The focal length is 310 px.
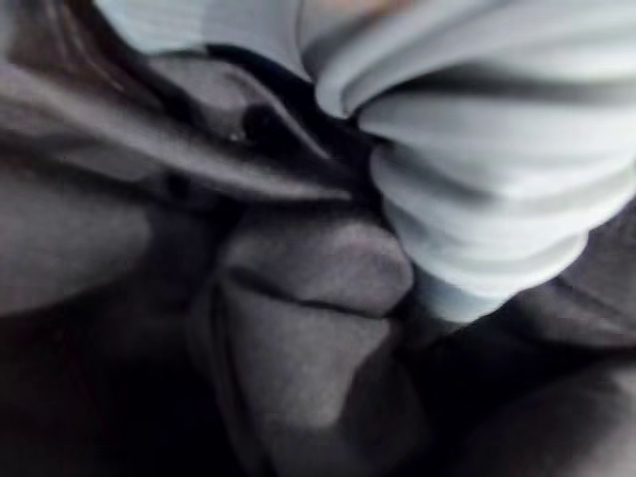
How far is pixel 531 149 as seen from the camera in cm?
8.6

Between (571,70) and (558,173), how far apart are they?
0.028 m

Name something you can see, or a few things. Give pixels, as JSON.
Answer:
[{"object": "black garment", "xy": [299, 309]}]

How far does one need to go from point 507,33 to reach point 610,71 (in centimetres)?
2.8

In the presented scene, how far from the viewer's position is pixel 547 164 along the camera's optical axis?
8.9cm

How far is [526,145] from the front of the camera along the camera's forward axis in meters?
0.085

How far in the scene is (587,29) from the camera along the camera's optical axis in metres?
0.065

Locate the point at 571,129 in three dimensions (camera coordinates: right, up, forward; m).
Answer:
(0.064, 0.033, 0.081)

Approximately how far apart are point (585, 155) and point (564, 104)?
0.020 meters

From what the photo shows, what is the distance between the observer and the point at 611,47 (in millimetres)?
68

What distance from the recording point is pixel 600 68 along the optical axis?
0.236 ft

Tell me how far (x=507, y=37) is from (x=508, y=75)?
11 millimetres

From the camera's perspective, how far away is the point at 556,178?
9.2 centimetres

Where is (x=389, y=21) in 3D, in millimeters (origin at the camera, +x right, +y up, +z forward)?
(16, 59, 78)

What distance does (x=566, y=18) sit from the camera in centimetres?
6.4
